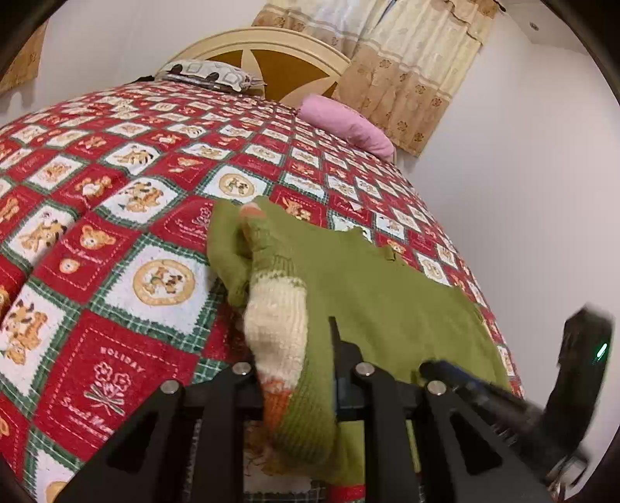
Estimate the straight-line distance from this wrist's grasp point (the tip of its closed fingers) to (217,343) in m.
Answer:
0.066

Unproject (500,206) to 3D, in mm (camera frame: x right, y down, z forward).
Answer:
(1361, -400, 1186)

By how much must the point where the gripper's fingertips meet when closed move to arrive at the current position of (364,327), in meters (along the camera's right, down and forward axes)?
(0.055, 0.022, 0.073)

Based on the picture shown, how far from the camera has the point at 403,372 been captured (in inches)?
6.93

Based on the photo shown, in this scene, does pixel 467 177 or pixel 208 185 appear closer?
pixel 208 185

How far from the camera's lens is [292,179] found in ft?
1.279

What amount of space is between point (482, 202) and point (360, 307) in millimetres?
1775

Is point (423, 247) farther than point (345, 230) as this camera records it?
Yes

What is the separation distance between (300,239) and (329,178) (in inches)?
11.57

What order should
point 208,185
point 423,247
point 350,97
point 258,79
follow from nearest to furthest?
1. point 208,185
2. point 423,247
3. point 258,79
4. point 350,97

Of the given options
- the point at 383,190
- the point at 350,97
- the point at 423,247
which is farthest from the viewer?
the point at 350,97

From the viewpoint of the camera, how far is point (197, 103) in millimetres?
602

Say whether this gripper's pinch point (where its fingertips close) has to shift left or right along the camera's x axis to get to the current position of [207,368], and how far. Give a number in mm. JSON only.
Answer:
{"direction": "left", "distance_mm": 62}

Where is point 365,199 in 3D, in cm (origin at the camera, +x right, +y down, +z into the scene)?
(14.2, -15.0, 52.0)

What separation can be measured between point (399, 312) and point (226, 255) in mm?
187

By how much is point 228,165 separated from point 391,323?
1.009 feet

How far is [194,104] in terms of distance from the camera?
23.19 inches

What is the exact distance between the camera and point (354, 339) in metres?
0.186

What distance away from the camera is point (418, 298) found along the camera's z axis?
28.3 centimetres

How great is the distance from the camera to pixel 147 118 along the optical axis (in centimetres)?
38.0

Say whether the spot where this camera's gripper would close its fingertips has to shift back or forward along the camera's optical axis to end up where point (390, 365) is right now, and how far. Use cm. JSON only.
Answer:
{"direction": "forward", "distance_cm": 4.6}

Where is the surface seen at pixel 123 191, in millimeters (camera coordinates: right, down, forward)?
(-207, -84, 207)

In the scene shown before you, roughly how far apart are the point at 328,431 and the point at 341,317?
0.143 m

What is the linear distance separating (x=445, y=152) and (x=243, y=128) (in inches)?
67.58

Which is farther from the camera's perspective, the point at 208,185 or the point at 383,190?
the point at 383,190

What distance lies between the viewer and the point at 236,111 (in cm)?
70.1

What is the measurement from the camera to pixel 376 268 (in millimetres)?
294
